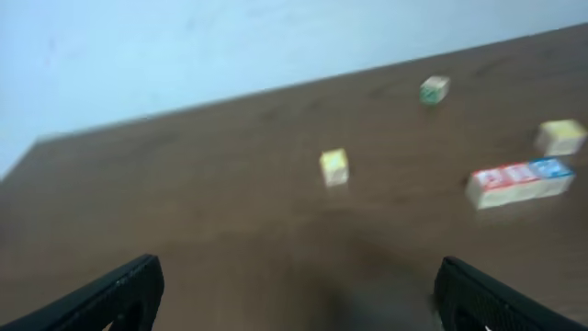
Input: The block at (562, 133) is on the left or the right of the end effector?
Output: right
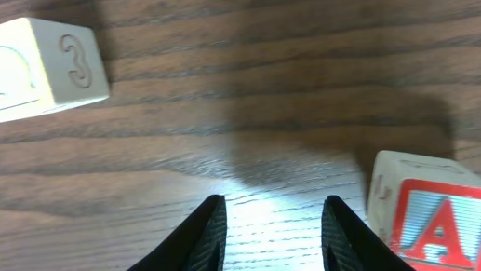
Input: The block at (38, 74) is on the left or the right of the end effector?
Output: left
